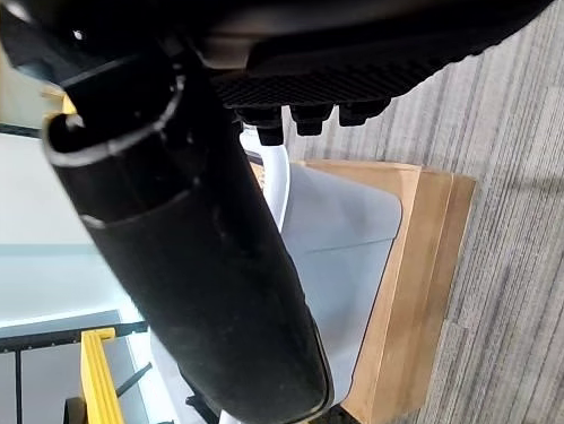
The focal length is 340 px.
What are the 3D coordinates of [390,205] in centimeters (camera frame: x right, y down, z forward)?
(18.0, -1.1, 56.9)

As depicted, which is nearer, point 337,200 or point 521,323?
point 337,200

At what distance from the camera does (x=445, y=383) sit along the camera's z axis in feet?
2.215

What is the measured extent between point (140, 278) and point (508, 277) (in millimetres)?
698

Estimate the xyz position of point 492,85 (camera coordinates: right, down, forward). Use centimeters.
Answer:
(38.9, -23.3, 65.3)

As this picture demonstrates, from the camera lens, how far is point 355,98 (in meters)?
0.082

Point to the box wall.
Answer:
(333, 241)

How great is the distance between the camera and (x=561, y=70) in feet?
1.859

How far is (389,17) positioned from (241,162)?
0.033 meters

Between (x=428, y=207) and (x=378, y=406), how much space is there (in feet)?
1.247

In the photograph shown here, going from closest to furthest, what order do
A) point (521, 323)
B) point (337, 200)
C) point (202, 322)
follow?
point (202, 322), point (337, 200), point (521, 323)

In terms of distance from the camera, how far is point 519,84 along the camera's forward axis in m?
0.615

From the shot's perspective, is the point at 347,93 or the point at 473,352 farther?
the point at 473,352

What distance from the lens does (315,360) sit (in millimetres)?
85

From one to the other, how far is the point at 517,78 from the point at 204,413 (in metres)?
0.804

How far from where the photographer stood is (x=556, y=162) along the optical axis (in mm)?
562

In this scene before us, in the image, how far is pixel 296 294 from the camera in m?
0.077

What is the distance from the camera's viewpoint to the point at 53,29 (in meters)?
0.049
